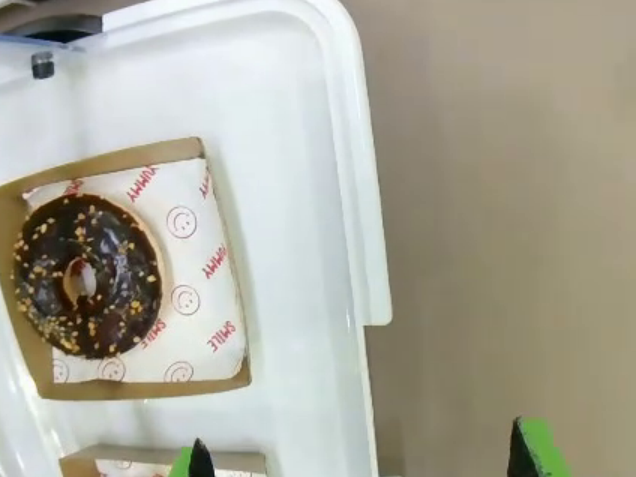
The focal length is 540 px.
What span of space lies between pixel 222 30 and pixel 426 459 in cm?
27.1

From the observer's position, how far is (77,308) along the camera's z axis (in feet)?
0.909

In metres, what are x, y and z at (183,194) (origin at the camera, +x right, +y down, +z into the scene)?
(-0.069, -0.024, 0.276)

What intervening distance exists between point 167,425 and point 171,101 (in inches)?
7.69

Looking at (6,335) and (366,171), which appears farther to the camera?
(6,335)

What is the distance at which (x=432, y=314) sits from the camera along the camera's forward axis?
0.292m

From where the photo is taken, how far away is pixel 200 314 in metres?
0.299

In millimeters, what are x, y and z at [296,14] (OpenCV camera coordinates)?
(-10, -108, 247)

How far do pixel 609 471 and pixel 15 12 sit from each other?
48.1cm

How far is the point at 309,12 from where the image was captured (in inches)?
9.69

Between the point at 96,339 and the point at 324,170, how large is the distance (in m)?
0.153

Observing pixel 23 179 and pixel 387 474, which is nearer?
pixel 23 179

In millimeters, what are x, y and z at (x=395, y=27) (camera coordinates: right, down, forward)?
(40, -109, 265)

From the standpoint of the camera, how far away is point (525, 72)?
262mm

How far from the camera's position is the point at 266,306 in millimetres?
295

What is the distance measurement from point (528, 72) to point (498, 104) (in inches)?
0.96

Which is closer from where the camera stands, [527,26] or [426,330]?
[527,26]

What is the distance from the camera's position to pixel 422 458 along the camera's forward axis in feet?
1.016

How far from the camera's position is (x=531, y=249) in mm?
280

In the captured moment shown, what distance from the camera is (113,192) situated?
28.3cm

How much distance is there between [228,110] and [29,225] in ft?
0.428
